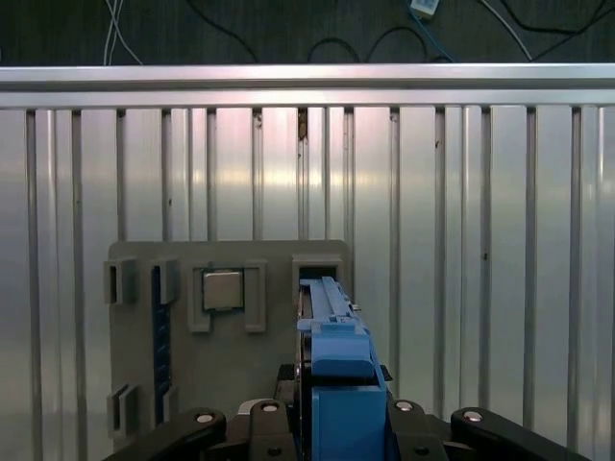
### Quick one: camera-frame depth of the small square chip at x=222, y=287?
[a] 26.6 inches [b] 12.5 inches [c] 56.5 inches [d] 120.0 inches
b

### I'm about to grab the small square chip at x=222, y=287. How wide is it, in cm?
3.2 centimeters

